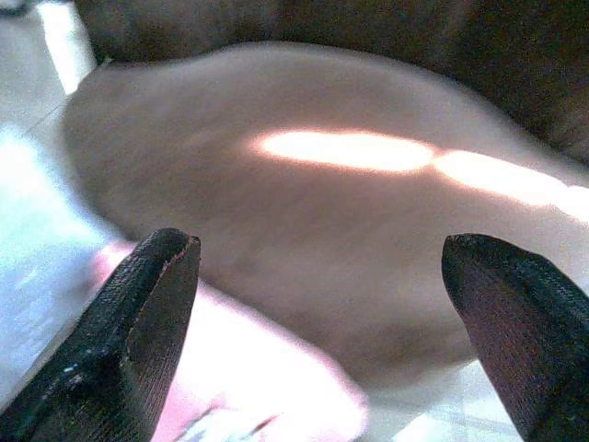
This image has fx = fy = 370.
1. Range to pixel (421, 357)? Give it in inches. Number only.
17.6
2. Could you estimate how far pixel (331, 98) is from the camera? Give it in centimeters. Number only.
49.1
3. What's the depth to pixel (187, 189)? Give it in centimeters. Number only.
38.2
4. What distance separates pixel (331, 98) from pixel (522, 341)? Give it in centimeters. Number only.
45.8
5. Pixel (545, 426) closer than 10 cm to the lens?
Yes
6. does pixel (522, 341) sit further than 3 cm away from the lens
Yes
